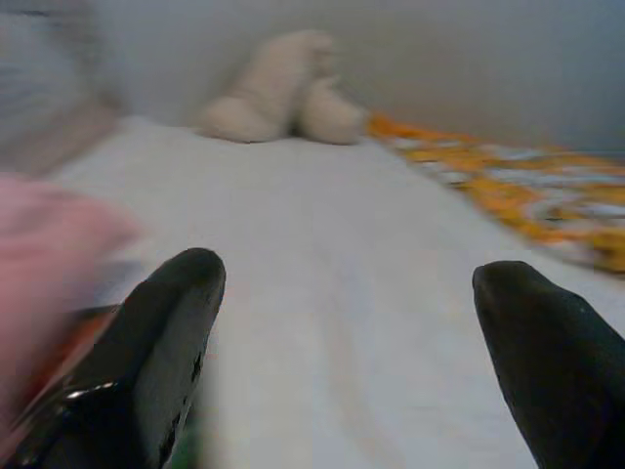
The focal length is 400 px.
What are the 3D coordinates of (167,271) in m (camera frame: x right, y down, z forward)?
(-0.031, 0.007, 0.084)

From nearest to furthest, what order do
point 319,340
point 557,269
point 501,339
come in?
point 501,339, point 319,340, point 557,269

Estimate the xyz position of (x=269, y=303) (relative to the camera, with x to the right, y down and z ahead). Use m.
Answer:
(-0.048, 0.070, 0.421)

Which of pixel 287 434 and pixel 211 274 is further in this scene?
pixel 287 434

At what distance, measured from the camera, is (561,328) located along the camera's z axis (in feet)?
0.228

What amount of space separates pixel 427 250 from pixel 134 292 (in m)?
0.552

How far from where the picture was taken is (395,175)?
36.14 inches

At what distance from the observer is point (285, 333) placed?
38.0 centimetres

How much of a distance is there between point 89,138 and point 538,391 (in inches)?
40.82

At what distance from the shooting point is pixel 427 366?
36.6 centimetres

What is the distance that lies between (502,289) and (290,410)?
0.825ft

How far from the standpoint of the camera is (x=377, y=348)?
0.381 meters

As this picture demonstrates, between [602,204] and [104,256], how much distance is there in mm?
1003

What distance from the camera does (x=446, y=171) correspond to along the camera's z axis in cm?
98.4

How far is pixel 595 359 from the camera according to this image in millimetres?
62

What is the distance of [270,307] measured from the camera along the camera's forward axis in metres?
0.414

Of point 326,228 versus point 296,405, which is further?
point 326,228

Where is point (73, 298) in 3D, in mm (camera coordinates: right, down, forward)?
(-184, 47, 303)

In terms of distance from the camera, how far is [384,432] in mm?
296

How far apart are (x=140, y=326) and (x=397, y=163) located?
0.993 meters

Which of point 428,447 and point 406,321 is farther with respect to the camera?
point 406,321

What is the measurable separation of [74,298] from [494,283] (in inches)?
12.32

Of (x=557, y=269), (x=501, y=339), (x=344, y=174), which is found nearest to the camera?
(x=501, y=339)
